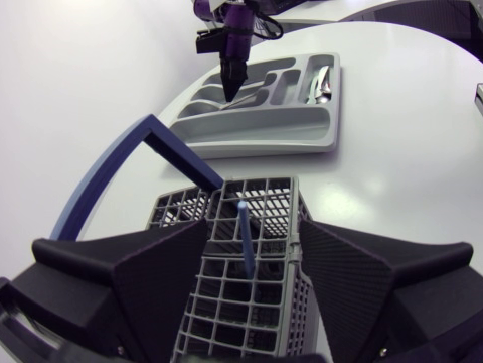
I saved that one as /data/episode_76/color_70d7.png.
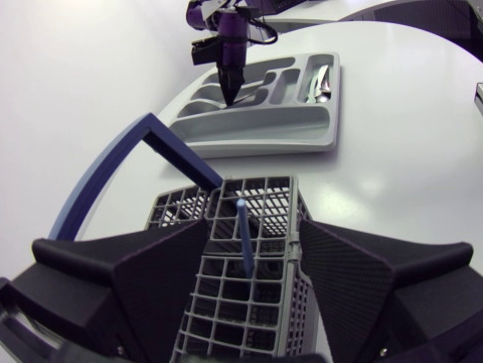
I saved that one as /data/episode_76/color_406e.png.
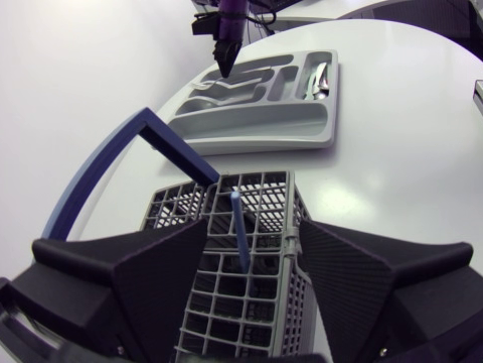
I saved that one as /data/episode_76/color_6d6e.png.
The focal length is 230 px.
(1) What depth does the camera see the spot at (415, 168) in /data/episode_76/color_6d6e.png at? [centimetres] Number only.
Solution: 22.2
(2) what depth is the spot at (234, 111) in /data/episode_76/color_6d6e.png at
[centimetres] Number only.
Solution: 40.3
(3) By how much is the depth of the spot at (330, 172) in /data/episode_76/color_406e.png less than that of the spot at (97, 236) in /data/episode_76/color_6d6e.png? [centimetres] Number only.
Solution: 18.0
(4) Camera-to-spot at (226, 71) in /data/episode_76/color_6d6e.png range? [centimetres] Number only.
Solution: 43.1
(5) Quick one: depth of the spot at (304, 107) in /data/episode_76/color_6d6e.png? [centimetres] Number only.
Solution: 33.8
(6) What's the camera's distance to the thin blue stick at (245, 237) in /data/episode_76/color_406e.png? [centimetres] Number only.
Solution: 11.5
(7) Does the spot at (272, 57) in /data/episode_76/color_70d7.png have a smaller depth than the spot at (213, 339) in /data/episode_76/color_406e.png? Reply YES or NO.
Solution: NO.
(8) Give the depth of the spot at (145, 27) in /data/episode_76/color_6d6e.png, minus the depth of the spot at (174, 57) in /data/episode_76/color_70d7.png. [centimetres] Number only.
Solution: -14.3
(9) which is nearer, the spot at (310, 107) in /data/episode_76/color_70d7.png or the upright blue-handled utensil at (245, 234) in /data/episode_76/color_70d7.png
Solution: upright blue-handled utensil at (245, 234) in /data/episode_76/color_70d7.png
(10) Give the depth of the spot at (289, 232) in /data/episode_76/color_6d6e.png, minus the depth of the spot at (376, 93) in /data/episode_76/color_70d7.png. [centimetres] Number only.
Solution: -19.8
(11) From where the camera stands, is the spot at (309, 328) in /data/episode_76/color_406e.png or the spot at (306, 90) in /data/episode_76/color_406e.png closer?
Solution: spot at (309, 328) in /data/episode_76/color_406e.png
